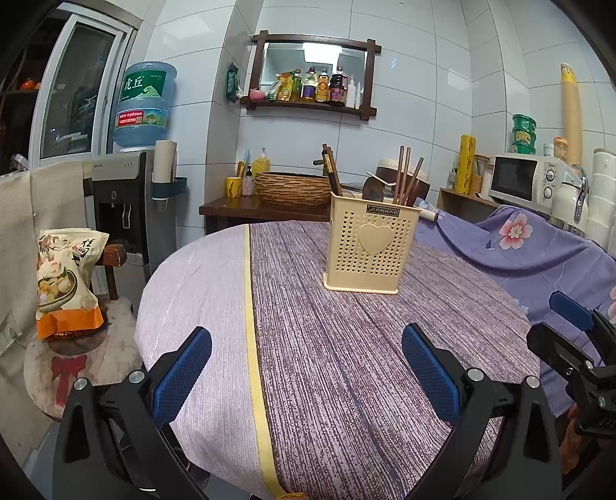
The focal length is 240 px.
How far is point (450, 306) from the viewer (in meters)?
0.364

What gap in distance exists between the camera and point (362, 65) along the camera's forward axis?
104.9cm

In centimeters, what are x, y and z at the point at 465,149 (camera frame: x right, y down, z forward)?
(91.9, -63.5, 104.2)

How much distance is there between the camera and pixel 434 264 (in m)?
0.551

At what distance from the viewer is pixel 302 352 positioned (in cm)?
25.1

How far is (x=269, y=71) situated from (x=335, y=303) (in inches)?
56.61

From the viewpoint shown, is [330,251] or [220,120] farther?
[220,120]

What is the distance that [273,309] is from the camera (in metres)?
0.324

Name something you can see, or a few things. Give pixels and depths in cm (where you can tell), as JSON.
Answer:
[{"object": "water dispenser", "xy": [123, 200]}, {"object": "microwave", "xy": [528, 181]}, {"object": "snack bag", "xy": [66, 285]}, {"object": "cream perforated utensil holder", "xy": [370, 250], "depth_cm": 36.3}, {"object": "woven basket", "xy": [293, 189], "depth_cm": 93.4}, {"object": "floral purple cloth", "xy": [520, 246]}]

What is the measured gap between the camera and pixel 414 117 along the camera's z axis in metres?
1.151

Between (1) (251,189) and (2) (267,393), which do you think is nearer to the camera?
(2) (267,393)

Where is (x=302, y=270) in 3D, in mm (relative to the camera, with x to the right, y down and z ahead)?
(-10, 23, 450)

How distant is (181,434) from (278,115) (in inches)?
56.73

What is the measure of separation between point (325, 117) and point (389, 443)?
142.4 centimetres

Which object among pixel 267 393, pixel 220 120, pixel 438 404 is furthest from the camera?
pixel 220 120

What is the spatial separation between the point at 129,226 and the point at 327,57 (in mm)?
1402

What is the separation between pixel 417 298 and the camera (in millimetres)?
385

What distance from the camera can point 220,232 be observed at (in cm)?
59.7
